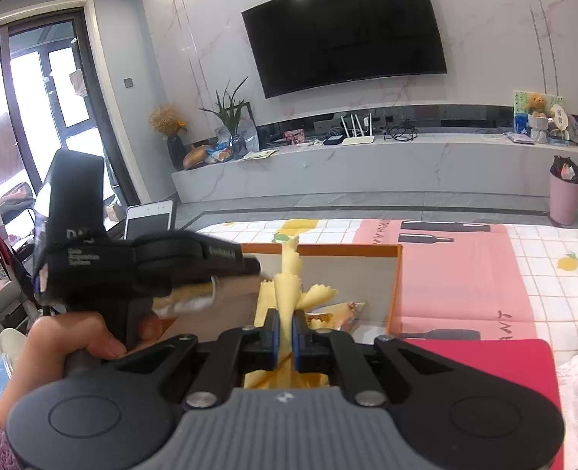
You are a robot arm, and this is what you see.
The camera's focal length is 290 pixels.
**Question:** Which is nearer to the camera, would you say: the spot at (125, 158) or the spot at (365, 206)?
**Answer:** The spot at (365, 206).

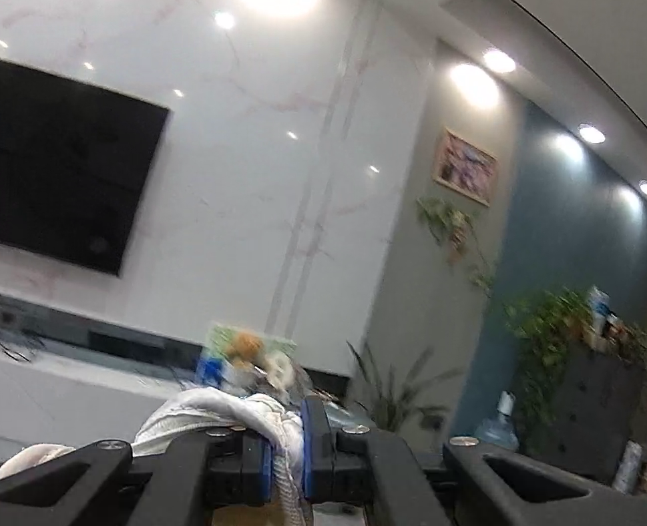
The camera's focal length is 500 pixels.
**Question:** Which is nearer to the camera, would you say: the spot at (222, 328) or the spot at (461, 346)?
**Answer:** The spot at (222, 328).

